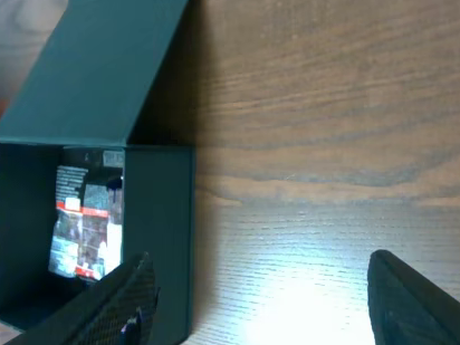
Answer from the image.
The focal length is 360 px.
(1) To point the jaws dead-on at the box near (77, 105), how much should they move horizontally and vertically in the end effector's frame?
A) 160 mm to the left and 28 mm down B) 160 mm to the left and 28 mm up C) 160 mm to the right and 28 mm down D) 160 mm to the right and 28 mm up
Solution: A) 160 mm to the left and 28 mm down
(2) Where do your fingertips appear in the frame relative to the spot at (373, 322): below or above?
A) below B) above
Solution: B) above
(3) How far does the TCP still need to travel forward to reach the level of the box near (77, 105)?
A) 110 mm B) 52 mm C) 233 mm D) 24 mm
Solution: C) 233 mm
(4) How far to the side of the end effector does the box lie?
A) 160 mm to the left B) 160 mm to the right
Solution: A) 160 mm to the left
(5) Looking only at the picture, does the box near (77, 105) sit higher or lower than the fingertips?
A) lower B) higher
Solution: B) higher
